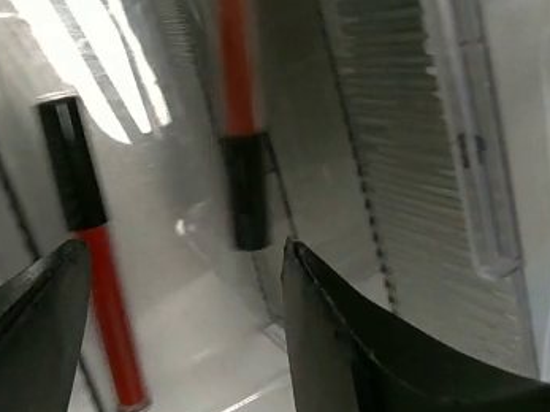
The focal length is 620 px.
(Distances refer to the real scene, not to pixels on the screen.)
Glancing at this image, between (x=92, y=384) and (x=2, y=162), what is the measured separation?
103 millimetres

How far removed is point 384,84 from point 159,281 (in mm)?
146

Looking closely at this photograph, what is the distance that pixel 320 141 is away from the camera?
0.935ft

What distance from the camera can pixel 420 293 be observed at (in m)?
0.186

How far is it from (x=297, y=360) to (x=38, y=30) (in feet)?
0.535

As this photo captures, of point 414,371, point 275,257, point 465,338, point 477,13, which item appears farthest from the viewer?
point 275,257

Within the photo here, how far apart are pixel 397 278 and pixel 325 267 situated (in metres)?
0.074

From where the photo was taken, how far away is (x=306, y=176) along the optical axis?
284 millimetres

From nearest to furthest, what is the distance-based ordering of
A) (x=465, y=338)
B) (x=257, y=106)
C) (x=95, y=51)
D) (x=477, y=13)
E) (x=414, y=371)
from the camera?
1. (x=414, y=371)
2. (x=477, y=13)
3. (x=465, y=338)
4. (x=95, y=51)
5. (x=257, y=106)

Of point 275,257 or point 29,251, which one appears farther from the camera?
point 275,257

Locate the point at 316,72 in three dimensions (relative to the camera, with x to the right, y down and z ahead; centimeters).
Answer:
(1.8, -5.9, 27.6)

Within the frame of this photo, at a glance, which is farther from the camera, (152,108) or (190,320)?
(190,320)

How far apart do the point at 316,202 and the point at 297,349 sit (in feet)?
0.539

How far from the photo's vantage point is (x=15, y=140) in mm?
227

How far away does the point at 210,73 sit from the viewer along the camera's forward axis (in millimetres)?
257

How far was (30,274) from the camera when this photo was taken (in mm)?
112

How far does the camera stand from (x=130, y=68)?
242 millimetres

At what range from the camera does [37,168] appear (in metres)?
0.233

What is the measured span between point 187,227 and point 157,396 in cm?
7.9

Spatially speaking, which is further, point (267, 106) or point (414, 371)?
point (267, 106)

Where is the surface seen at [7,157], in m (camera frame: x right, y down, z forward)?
(-0.102, -0.018, 0.227)

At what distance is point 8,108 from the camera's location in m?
0.223

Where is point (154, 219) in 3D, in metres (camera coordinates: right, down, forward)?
(-0.051, 0.006, 0.260)
